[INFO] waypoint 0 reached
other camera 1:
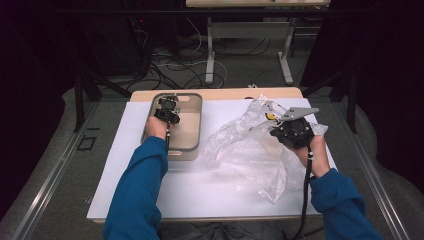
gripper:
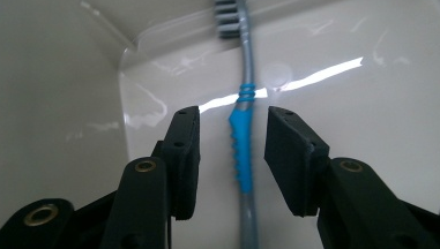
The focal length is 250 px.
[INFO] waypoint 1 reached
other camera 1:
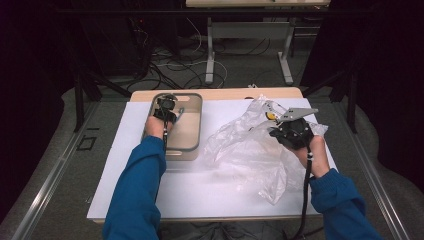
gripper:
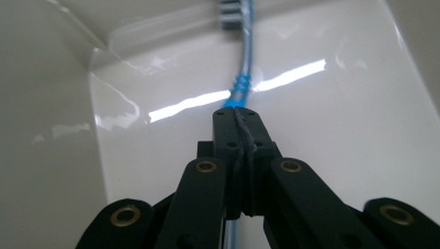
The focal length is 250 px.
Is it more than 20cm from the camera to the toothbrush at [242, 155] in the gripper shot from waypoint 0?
No

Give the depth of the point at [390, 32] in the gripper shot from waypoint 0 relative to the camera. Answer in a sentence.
The point at [390, 32] in the gripper shot from waypoint 0 lies at roughly 12.6cm from the camera.

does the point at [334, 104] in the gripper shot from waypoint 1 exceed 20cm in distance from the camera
No

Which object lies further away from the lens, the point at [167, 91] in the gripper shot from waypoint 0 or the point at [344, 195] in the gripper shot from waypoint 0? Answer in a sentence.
Seen from the camera, of the point at [167, 91] in the gripper shot from waypoint 0 and the point at [344, 195] in the gripper shot from waypoint 0 the further one is the point at [167, 91] in the gripper shot from waypoint 0.

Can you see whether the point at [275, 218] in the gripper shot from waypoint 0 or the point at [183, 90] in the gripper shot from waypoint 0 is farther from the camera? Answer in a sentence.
Of the point at [275, 218] in the gripper shot from waypoint 0 and the point at [183, 90] in the gripper shot from waypoint 0, the one farther from the camera is the point at [183, 90] in the gripper shot from waypoint 0.

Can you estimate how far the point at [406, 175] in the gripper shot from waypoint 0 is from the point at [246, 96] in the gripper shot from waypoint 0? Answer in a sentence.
The point at [246, 96] in the gripper shot from waypoint 0 and the point at [406, 175] in the gripper shot from waypoint 0 are 8.2cm apart.

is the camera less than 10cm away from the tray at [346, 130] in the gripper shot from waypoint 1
No

